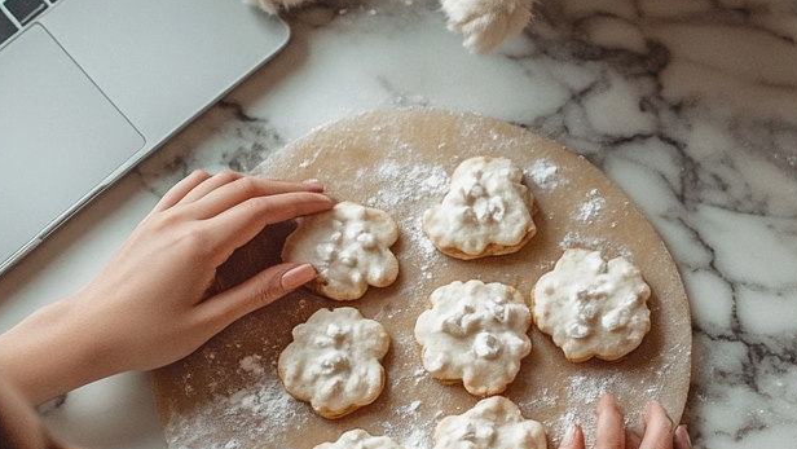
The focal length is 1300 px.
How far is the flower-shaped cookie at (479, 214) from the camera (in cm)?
91.7
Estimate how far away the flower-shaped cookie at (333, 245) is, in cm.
91.5
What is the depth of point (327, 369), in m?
0.880
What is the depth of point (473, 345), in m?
0.888
